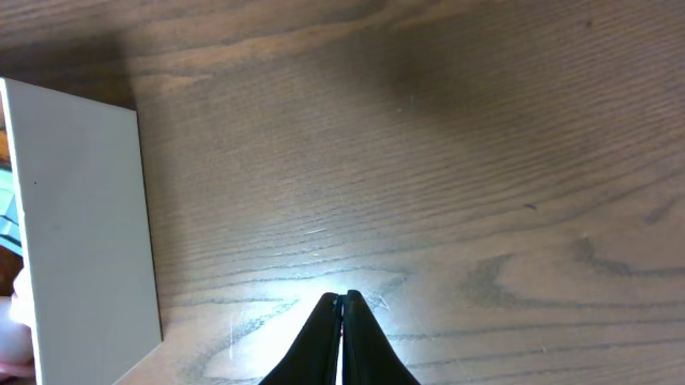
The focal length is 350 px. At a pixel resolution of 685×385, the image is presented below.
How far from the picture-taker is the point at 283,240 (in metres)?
0.267

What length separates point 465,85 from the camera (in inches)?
9.91

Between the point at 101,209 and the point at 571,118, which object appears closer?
the point at 101,209

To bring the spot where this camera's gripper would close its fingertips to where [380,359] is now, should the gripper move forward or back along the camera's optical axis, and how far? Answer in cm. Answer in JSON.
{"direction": "back", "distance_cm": 3.5}

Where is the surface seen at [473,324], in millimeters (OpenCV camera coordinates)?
(101, 101, 261)

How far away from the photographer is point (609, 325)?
0.832ft

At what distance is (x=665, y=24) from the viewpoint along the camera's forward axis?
0.788ft

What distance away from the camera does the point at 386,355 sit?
6.2 centimetres

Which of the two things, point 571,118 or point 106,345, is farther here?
point 571,118

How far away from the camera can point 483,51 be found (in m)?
0.250

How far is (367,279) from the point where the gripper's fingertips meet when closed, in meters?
0.174

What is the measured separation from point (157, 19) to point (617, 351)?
1.397ft

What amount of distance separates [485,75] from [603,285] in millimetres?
176

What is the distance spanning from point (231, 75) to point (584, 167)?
269 millimetres

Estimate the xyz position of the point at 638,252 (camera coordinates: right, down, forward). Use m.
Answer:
(0.217, 0.045, 0.249)

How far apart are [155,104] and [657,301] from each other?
15.83 inches

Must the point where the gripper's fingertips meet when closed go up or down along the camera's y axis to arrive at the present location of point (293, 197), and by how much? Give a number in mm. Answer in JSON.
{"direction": "up", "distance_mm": 30}

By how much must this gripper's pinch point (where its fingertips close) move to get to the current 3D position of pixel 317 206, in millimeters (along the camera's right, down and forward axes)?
(-16, -23, 169)

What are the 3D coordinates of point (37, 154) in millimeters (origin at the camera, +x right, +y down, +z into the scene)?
(-156, -19, 178)

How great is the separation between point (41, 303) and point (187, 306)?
0.364 ft

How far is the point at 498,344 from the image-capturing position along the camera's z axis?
0.260 metres

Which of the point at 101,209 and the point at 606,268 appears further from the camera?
the point at 606,268

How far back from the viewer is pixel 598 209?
0.819 feet

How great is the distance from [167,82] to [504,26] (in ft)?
0.835

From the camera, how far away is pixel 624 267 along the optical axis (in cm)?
25.1
